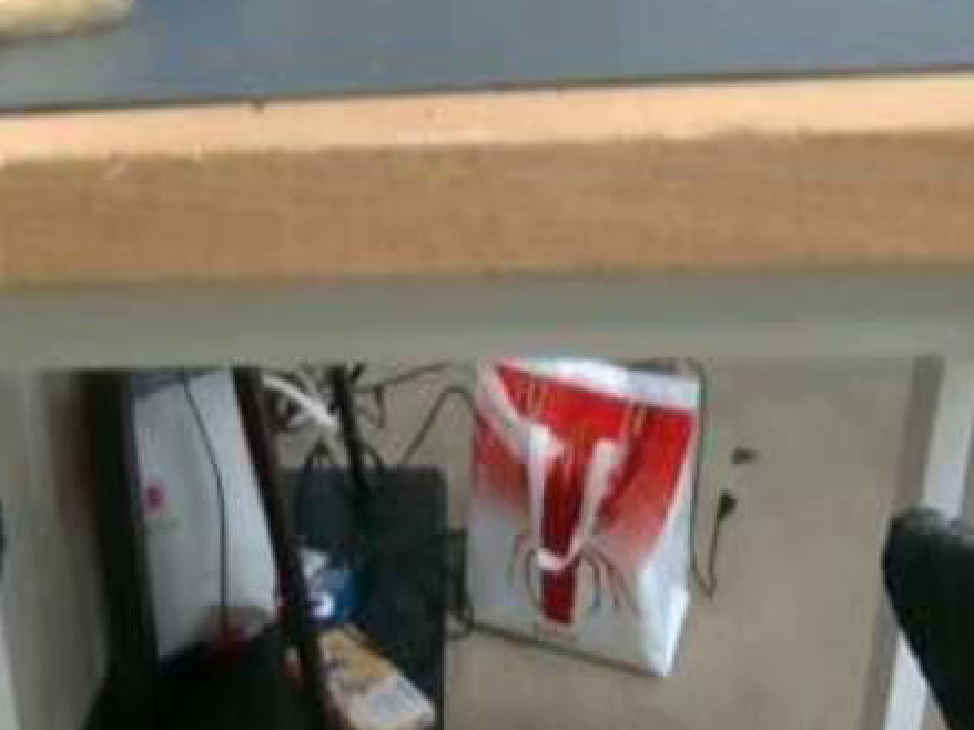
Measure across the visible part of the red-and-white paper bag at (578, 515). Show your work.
Real size ~ 28.5 cm
Edges: (468, 510), (694, 521)
Size in pixels = sqrt((694 - 468)**2 + (521 - 510)**2) = 226 px
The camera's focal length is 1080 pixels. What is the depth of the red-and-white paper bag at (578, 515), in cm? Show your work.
Distance from the camera = focal length * real size / size in pixels = 1080 * 28.5 / 226 = 136.2 cm
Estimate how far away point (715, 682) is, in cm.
137.4
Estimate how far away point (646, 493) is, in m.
1.305
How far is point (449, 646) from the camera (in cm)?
145.4
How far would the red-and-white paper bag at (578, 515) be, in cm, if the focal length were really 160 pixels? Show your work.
Distance from the camera = focal length * real size / size in pixels = 160 * 28.5 / 226 = 20.2 cm
